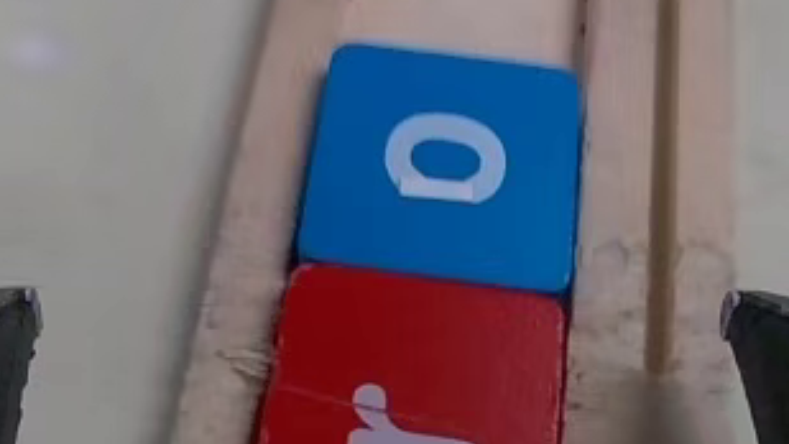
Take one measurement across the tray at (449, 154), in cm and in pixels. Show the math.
Physical span ≈ 6.0 cm
Edges: (234, 153), (737, 157)
Apparent span = √((737 − 234)² + (157 − 153)²) = 503 px
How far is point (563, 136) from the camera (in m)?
0.118
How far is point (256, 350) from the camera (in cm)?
11.0
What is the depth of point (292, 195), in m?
0.119
